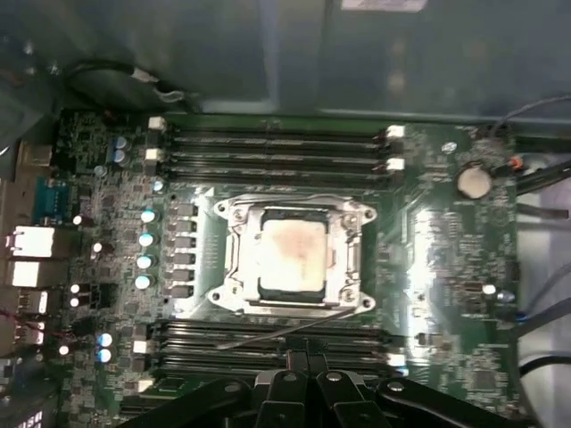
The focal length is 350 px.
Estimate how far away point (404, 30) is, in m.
0.146
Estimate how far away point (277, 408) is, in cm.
9.2
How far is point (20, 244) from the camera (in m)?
0.200
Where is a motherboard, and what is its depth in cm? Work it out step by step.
Position in the image: (230, 229)
Endpoints: (69, 269), (516, 257)
Apparent size = sqrt((516 - 69)^2 + (269 - 257)^2) = 447 px
Real size ≈ 29.0 cm
Distance from the camera = focal length * real size / apparent size = 350 * 29.0 / 447 = 22.7 cm
